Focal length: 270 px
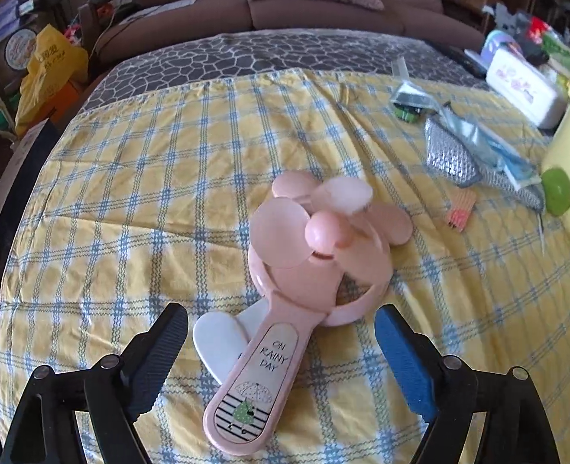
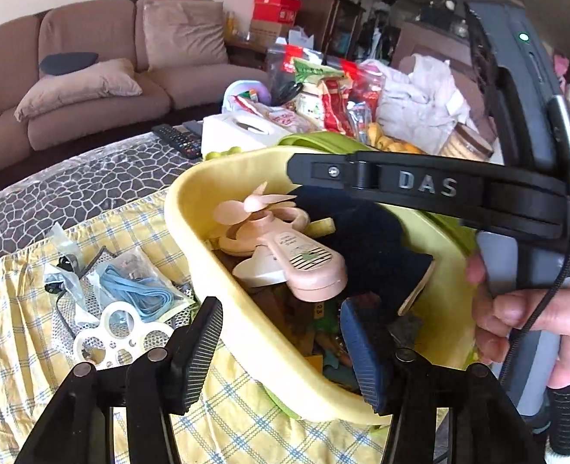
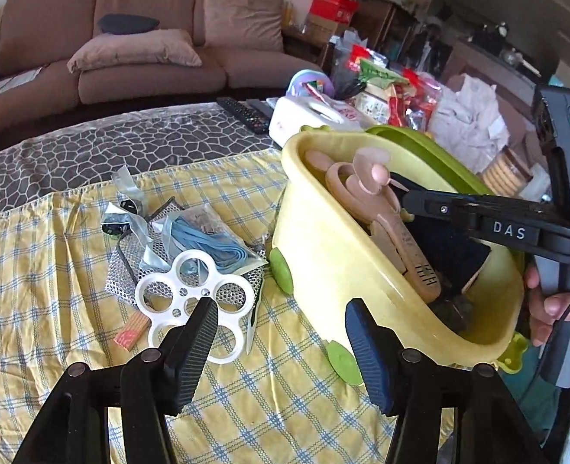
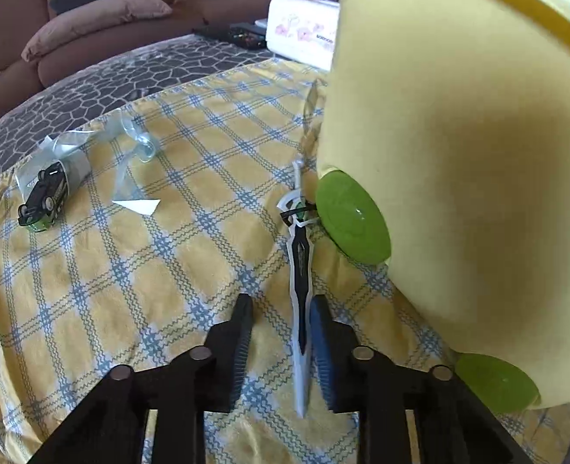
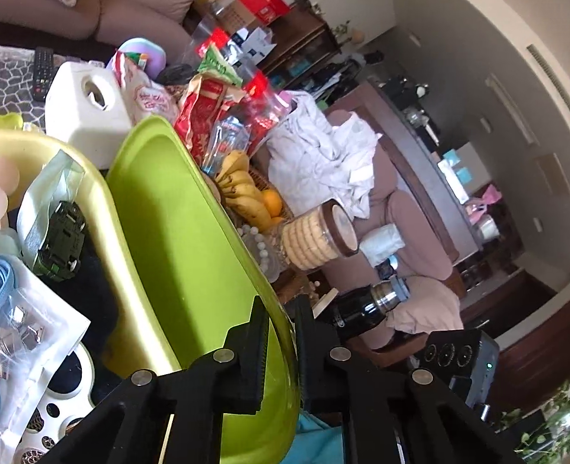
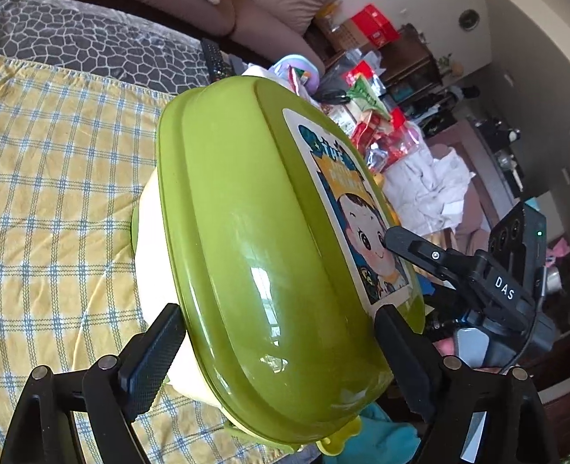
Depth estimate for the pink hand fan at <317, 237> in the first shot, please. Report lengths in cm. The range from the camera to the pink hand fan at <317, 237> in the first shot is 13.0 centimetres.
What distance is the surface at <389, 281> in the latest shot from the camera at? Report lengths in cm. The surface at <389, 281> in the latest shot has a depth from the camera of 16.0 centimetres.
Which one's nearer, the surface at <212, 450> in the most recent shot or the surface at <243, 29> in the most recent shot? Measured from the camera, the closer of the surface at <212, 450> in the most recent shot and the surface at <243, 29> in the most recent shot is the surface at <212, 450> in the most recent shot.
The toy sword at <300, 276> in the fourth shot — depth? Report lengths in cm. Along the camera's viewing axis, the toy sword at <300, 276> in the fourth shot is 13.5 centimetres out.
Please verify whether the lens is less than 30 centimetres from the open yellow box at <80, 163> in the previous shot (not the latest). Yes
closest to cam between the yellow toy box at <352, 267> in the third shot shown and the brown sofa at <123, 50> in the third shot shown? Depth-wise, of the yellow toy box at <352, 267> in the third shot shown and the brown sofa at <123, 50> in the third shot shown, the nearer is the yellow toy box.
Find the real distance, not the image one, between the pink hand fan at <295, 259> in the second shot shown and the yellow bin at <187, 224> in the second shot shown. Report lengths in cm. The estimated distance from the yellow bin at <187, 224> in the second shot shown to the pink hand fan at <295, 259> in the second shot shown is 7.7 centimetres.
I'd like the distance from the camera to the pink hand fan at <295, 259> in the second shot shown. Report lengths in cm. The picture puts the pink hand fan at <295, 259> in the second shot shown at a depth of 16.3 centimetres.
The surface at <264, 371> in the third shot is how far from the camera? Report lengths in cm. The scene depth at the surface at <264, 371> in the third shot is 23.0 centimetres.
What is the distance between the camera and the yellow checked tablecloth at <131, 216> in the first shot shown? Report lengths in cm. Judging by eye, the yellow checked tablecloth at <131, 216> in the first shot shown is 18.0 centimetres from the camera.
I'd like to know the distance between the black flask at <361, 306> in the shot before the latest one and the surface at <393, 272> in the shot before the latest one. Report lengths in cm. The Euclidean distance from the black flask at <361, 306> in the shot before the latest one to the surface at <393, 272> in the shot before the latest one measures 108.0 centimetres.
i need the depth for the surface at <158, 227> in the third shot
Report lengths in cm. The z-distance from the camera to the surface at <158, 227> in the third shot is 30.1 centimetres.
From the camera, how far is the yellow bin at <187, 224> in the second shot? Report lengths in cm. The z-distance from the camera to the yellow bin at <187, 224> in the second shot is 17.4 centimetres.
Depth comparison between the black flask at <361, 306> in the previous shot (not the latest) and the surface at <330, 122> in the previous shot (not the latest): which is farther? Of the black flask at <361, 306> in the previous shot (not the latest) and the surface at <330, 122> in the previous shot (not the latest), the one farther from the camera is the surface at <330, 122> in the previous shot (not the latest).
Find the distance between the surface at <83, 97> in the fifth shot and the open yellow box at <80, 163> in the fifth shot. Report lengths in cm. In the real scene, the surface at <83, 97> in the fifth shot and the open yellow box at <80, 163> in the fifth shot are separated by 20.5 centimetres, point to point.
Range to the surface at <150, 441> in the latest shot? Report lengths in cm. In camera coordinates, the surface at <150, 441> in the latest shot has a depth of 16.4 centimetres.
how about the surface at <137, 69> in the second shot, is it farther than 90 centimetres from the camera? Yes
